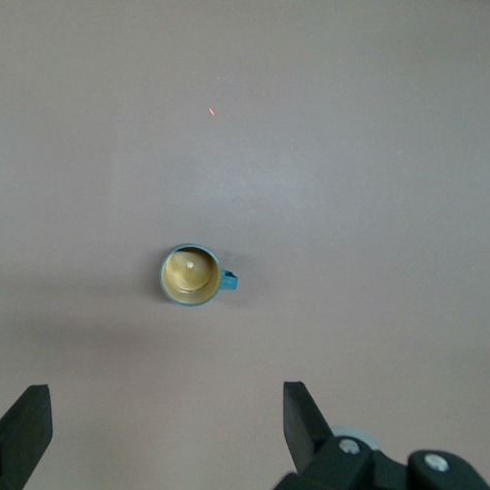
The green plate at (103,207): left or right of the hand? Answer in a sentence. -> I don't see any green plate in this image.
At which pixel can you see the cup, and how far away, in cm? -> (191,276), 61 centimeters
